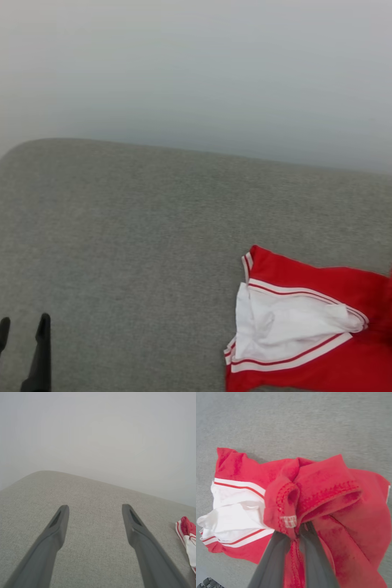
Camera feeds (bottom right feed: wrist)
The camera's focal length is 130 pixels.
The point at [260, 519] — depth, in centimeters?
17.2
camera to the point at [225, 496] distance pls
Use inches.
8.4
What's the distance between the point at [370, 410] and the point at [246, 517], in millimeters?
227
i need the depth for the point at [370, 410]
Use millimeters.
182
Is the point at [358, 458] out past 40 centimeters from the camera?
No.
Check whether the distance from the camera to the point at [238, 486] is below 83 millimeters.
No.
